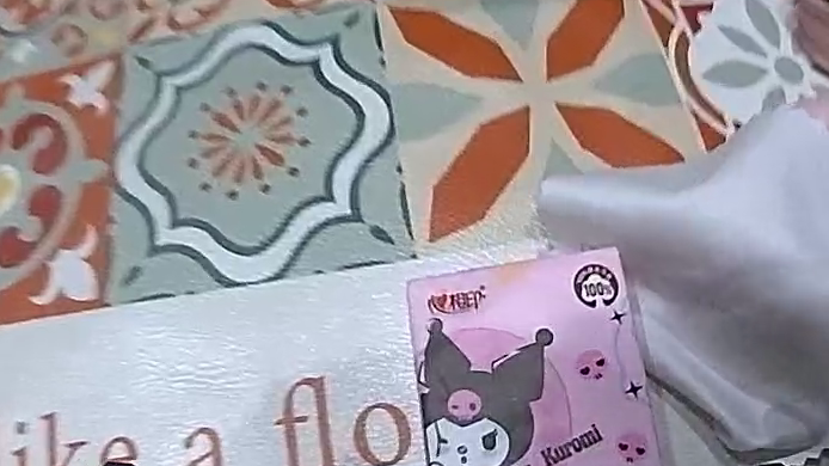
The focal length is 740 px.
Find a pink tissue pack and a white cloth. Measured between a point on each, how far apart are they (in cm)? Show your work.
Pink tissue pack: pixel (534, 390), depth: about 15.6 cm
White cloth: pixel (766, 265), depth: about 14.7 cm
Gap in the image plane: about 5.6 cm
Depth gap = 15.6 - 14.7 = 0.9 cm
Distance = sqrt(gap in the image plane^2 + depth gap^2) = sqrt(5.6^2 + 0.9^2) = 5.7 cm
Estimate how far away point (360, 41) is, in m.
0.231
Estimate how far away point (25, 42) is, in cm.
24.1
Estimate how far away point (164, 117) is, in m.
0.223
